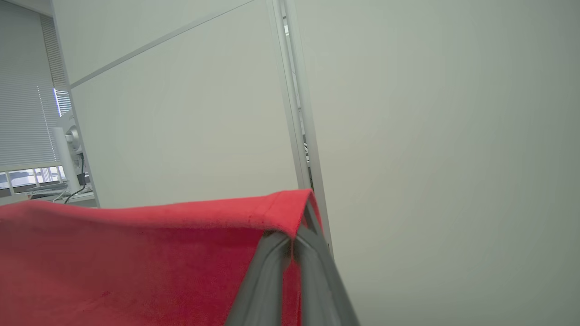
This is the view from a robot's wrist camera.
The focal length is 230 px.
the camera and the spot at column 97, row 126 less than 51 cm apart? No
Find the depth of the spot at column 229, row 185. 74.1 cm
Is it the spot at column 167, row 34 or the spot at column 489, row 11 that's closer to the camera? The spot at column 489, row 11
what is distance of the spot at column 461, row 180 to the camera 49.9 cm
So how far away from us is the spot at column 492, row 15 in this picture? 45.3 cm
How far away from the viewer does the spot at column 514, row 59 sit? 44.5 cm
